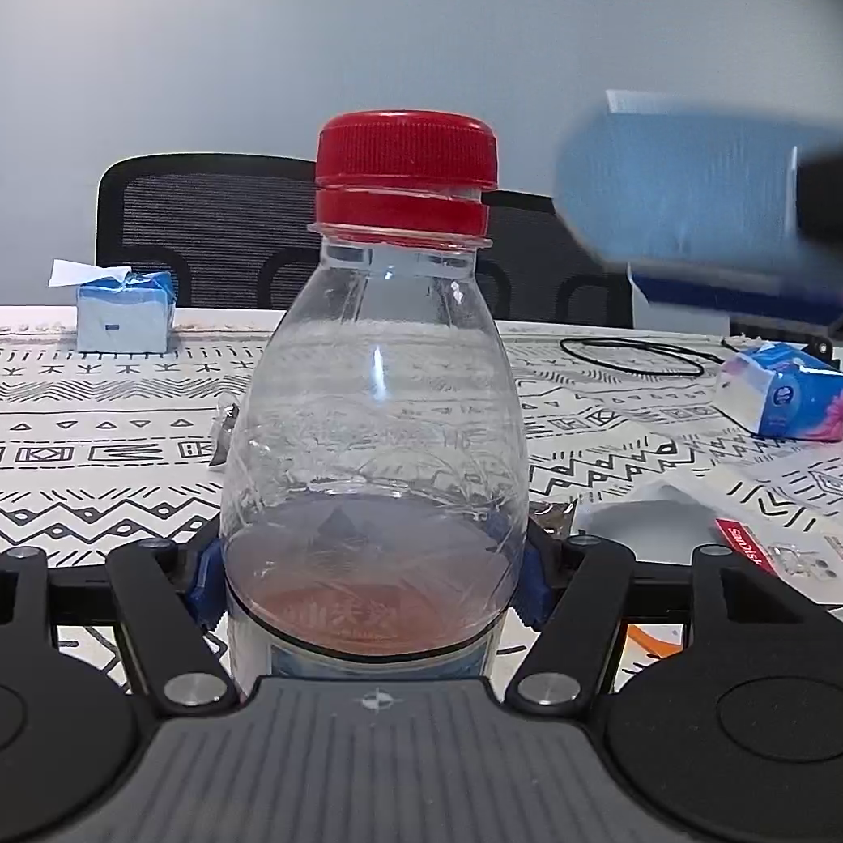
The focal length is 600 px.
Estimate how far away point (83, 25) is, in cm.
131.3
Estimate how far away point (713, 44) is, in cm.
174.5
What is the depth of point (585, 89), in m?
1.703
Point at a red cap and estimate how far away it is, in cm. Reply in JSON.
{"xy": [389, 170], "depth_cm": 8.9}
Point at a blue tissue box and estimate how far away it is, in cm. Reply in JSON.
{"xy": [128, 312], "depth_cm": 57.6}
